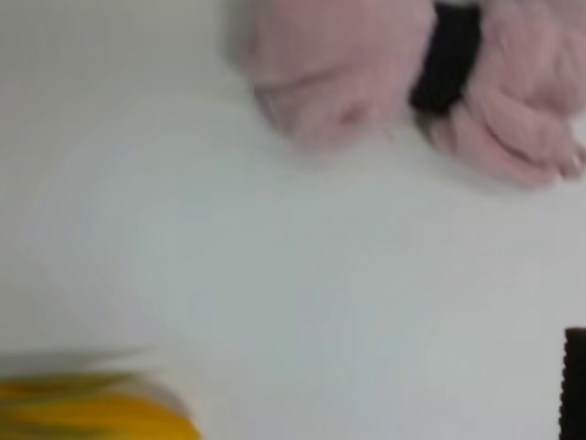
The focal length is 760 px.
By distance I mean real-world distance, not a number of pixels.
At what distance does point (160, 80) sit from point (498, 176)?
0.187 m

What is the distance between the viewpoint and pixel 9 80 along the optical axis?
0.417 metres

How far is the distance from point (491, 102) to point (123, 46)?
201mm

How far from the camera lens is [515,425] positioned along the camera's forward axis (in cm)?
40.4

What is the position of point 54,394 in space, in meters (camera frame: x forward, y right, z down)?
(0.382, -0.119, 0.087)

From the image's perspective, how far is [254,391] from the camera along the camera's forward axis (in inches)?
15.79

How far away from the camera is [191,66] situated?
424 mm

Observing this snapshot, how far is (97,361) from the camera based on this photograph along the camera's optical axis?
399 mm

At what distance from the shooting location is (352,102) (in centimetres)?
36.1

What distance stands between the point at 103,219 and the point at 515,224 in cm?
22.3

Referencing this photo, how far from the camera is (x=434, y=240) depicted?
41.7 cm

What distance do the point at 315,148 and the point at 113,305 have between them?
13.7 cm

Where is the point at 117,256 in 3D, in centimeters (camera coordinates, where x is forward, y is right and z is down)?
(40.8, -9.3, 1.9)

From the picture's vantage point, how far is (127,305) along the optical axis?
40.4cm

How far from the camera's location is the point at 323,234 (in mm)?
415

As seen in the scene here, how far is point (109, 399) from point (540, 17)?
270mm

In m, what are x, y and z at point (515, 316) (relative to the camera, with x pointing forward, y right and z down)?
(0.412, 0.120, 0.052)

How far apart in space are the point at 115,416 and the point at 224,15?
220mm
